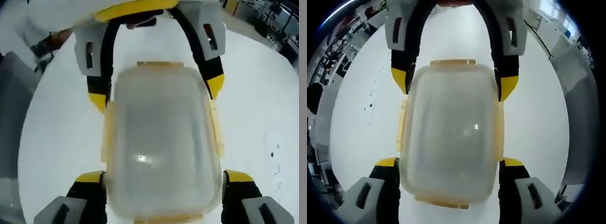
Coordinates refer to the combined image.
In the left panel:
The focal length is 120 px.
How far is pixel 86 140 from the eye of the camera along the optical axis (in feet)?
0.610

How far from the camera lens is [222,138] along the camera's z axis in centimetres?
18.3

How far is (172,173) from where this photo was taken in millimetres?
125

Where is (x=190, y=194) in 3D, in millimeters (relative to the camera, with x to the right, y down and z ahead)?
(43, 93, 112)

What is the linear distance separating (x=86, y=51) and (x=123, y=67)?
0.588 feet

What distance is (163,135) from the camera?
14.1cm

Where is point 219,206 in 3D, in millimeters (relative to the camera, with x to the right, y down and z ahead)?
(104, 148, 131)

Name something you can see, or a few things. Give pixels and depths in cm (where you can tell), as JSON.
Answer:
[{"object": "latch", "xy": [216, 133]}, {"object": "container", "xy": [161, 145], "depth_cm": 13.7}, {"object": "bench", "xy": [261, 115], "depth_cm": 20.1}]

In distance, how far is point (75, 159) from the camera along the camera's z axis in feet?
0.560

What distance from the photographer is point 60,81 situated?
247 mm

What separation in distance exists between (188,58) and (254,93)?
190 mm

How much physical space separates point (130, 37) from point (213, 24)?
30.7 centimetres

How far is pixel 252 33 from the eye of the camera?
2044 mm

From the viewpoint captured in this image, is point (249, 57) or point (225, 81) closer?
point (225, 81)

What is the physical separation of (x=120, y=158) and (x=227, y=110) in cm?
20.5

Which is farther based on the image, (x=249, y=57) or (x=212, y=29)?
(x=249, y=57)

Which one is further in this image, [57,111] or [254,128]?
[57,111]

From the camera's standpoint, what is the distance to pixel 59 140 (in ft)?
0.605
